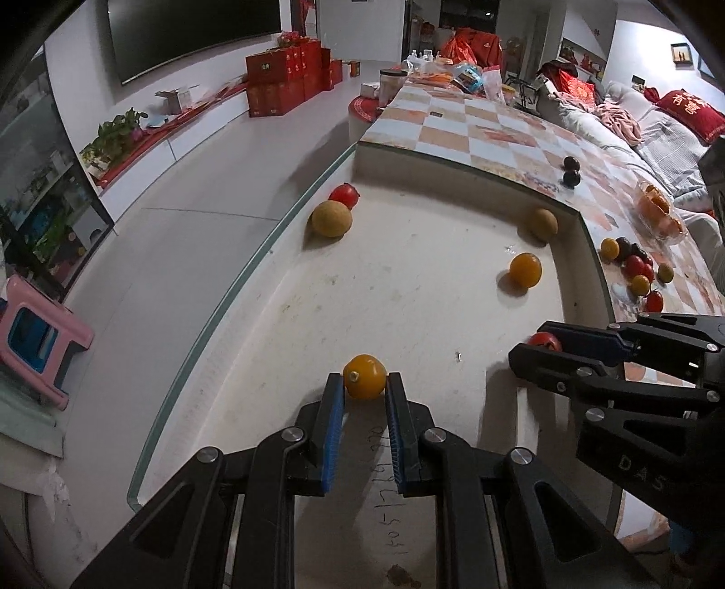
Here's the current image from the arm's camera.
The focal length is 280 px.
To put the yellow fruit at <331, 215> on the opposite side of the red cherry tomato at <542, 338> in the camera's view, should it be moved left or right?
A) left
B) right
B)
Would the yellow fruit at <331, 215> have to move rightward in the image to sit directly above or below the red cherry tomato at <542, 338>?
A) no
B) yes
B)
